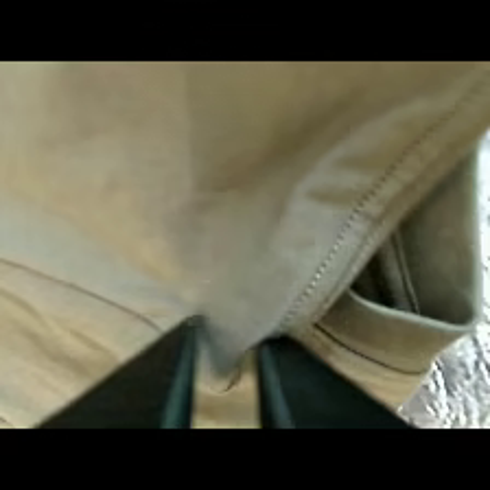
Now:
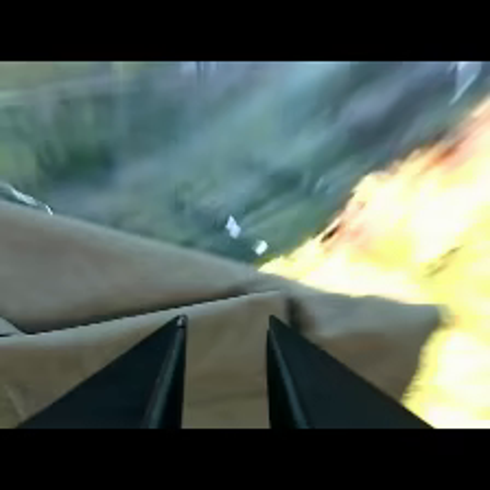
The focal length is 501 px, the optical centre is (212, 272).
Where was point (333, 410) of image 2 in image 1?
on the gripper
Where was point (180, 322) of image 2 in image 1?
on the gripper
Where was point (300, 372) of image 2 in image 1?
on the gripper
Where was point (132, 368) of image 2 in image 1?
on the gripper
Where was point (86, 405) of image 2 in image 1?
on the gripper
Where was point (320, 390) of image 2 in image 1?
on the gripper
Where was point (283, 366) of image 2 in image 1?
on the gripper
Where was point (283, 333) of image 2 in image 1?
on the gripper
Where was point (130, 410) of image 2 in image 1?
on the gripper
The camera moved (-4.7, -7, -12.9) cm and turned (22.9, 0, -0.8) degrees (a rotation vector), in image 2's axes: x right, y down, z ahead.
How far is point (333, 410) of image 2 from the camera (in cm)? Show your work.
Match in image 1: it moves with the camera, so can't triangulate
Estimated depth ~ 10.4 cm
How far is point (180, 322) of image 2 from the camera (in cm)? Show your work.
Match in image 1: it moves with the camera, so can't triangulate
Estimated depth ~ 15.8 cm
